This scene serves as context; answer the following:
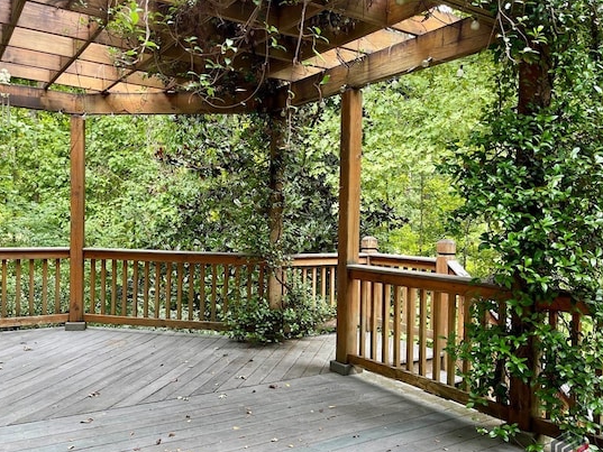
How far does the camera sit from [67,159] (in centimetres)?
865

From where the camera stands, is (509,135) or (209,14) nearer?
(509,135)

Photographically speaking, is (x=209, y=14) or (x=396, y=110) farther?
(x=396, y=110)

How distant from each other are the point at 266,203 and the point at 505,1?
2.85m

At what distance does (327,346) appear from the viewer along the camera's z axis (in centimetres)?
484

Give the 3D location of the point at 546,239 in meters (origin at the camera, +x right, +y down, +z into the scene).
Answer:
(1.21, 0.07, 2.46)

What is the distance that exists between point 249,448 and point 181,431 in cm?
45

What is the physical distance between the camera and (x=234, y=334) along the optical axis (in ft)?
15.9

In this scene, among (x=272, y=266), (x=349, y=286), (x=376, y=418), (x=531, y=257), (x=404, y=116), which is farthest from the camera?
(x=404, y=116)

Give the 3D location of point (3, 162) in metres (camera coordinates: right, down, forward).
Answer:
(-5.11, -1.10, 8.18)

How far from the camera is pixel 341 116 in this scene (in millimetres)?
3973

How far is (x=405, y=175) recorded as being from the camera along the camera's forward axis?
7.62 meters

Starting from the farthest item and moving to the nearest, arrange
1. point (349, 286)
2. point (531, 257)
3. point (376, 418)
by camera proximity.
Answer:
point (349, 286) > point (376, 418) > point (531, 257)

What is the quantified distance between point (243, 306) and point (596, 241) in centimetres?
325

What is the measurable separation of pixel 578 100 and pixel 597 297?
998 mm

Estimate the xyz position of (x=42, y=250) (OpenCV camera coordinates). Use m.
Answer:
(-2.82, 0.27, 5.18)

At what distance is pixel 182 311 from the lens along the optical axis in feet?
18.8

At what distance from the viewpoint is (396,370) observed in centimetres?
354

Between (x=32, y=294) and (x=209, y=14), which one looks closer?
(x=209, y=14)

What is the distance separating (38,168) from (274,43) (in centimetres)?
743

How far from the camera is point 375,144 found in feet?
25.1

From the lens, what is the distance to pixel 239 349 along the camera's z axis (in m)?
4.59

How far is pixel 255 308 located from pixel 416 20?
9.69 feet
